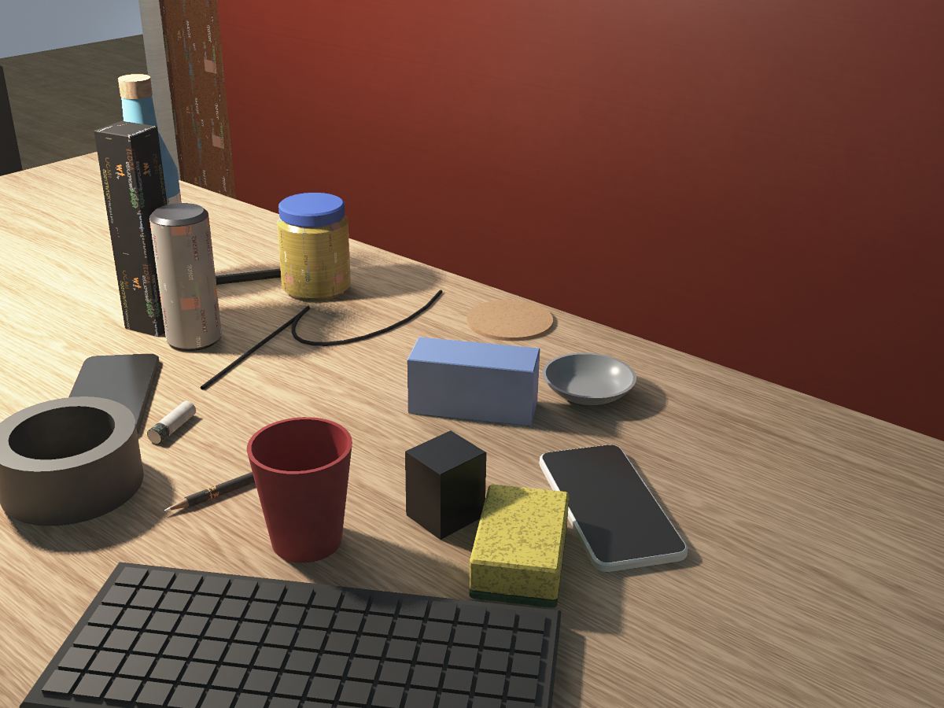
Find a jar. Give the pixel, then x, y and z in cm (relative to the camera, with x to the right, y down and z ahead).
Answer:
[314, 246], at (-16.3, -11.1, 108.0)

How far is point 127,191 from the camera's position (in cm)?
96.9

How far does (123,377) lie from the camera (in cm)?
94.5

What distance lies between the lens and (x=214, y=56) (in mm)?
2701

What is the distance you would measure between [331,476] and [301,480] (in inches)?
0.83

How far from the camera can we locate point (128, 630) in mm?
648

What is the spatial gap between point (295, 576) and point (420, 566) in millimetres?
86

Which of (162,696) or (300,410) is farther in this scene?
(300,410)

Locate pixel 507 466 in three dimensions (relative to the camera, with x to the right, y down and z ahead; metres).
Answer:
(0.029, 0.091, 0.843)

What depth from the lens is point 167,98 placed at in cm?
277.9

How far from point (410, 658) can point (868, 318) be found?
0.75 metres

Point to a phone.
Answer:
(613, 509)

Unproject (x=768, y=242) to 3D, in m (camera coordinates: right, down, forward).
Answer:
(0.343, -0.128, 1.208)

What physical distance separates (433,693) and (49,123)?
13.380 feet

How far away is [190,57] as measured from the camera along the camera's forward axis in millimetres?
2765

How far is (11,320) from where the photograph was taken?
1063 mm

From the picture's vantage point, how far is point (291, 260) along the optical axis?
3.585ft

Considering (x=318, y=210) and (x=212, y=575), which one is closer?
(x=212, y=575)

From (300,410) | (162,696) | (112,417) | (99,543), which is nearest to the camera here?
(162,696)
